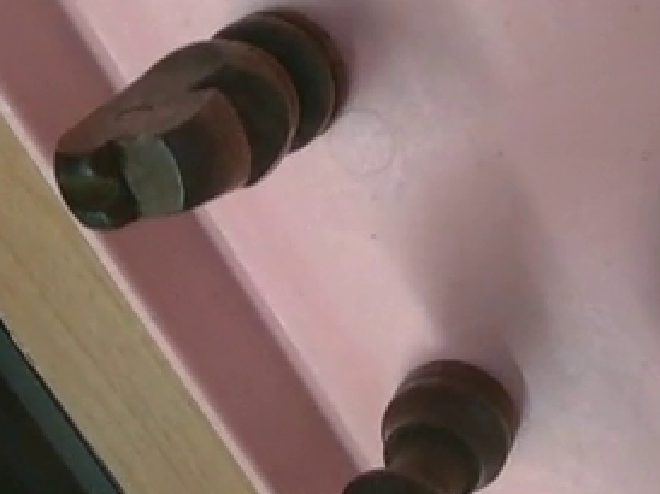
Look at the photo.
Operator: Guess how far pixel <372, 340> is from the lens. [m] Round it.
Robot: 0.13 metres
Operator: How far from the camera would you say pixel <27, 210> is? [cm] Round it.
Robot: 14 centimetres
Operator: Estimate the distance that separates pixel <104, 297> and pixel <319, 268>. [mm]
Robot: 39 millimetres
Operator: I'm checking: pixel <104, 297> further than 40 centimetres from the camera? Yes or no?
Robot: no
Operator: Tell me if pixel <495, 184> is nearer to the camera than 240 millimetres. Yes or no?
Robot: yes
